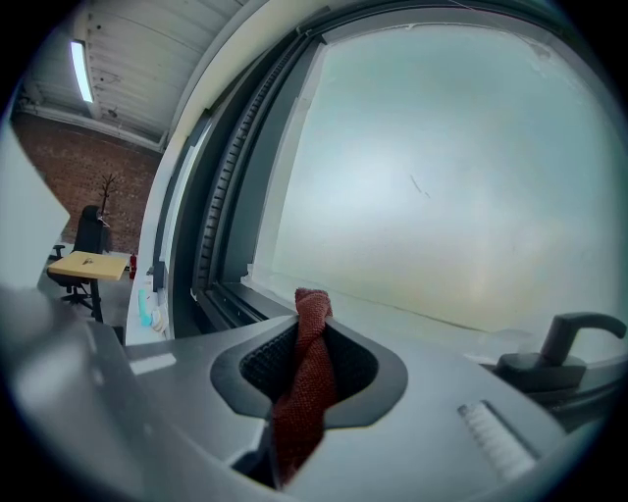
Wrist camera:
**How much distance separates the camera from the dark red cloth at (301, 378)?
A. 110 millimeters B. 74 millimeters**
B.

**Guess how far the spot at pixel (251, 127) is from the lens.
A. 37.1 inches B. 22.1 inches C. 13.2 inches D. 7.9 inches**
D.

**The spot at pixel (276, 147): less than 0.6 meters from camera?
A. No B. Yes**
B.

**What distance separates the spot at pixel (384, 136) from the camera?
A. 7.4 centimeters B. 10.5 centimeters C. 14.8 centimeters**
C.

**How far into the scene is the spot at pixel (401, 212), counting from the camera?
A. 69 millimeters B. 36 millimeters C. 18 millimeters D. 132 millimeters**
D.

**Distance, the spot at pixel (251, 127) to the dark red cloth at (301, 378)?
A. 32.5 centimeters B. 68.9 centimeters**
A.

